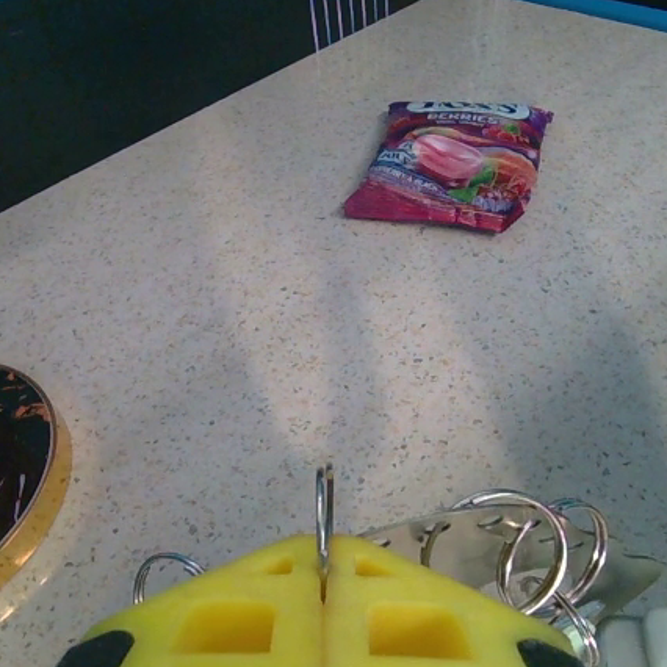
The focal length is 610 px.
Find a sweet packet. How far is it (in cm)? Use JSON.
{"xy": [457, 162], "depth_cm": 43.9}
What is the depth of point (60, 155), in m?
0.516
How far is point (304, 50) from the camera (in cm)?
63.7
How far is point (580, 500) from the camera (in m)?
0.281
